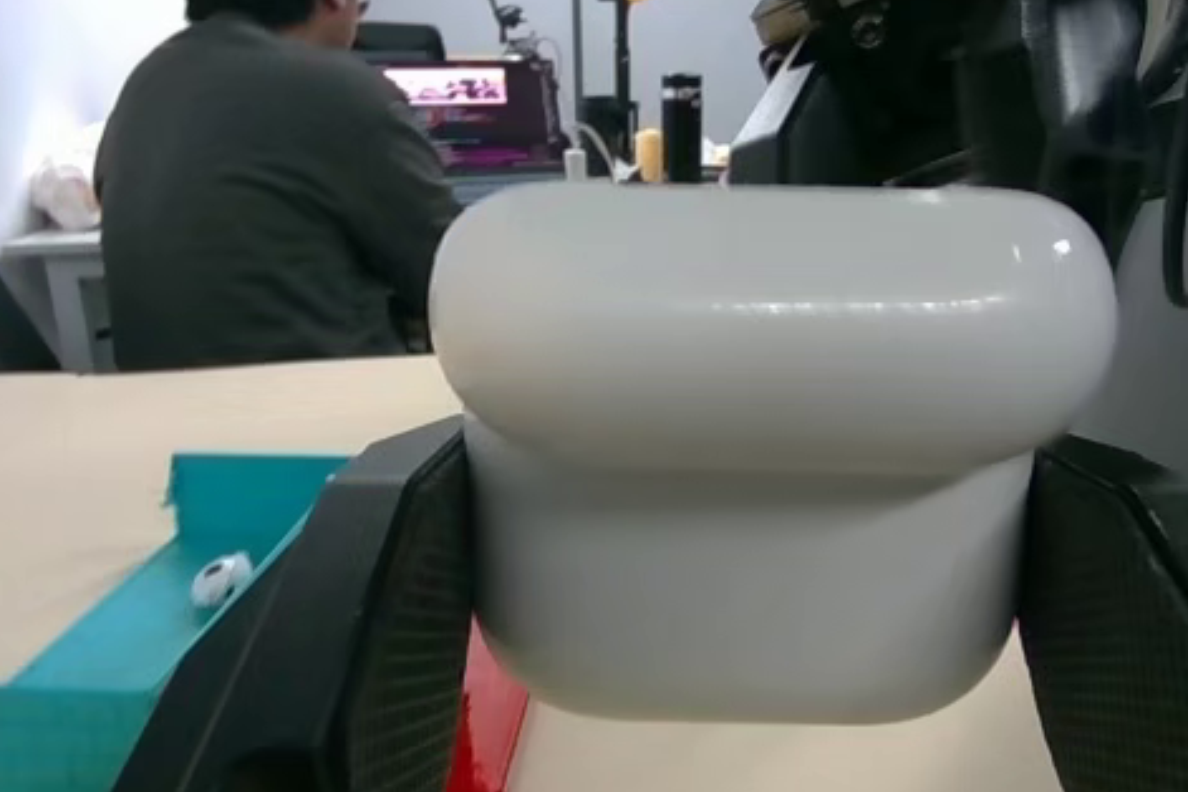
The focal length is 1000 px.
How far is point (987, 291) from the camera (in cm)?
7.3
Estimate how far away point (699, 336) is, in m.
0.074
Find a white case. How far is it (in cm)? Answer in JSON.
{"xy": [770, 445], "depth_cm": 7.7}
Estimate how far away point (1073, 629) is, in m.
0.082
